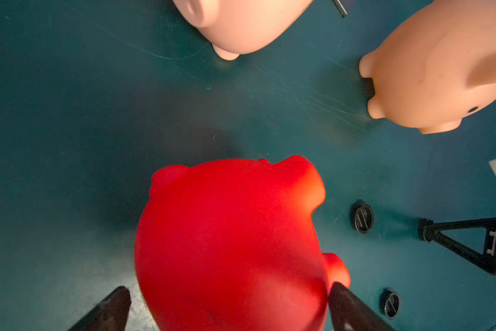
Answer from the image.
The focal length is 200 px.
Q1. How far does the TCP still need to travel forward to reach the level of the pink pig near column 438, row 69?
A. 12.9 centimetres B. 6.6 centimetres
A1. A

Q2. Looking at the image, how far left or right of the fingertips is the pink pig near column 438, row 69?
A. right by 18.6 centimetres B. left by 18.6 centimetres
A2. A

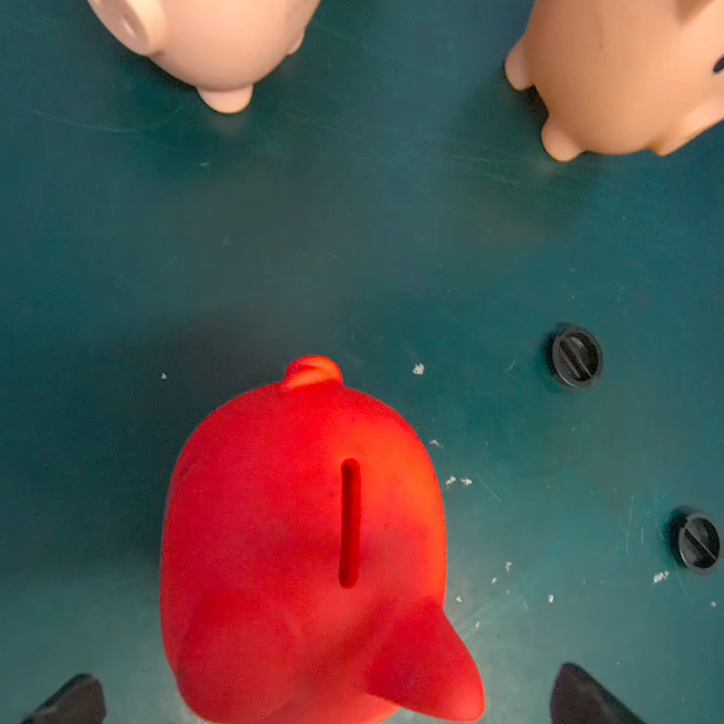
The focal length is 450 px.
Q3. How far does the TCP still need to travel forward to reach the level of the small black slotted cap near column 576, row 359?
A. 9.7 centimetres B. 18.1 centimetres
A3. B

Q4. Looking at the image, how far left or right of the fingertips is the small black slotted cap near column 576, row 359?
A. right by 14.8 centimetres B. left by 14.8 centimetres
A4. A

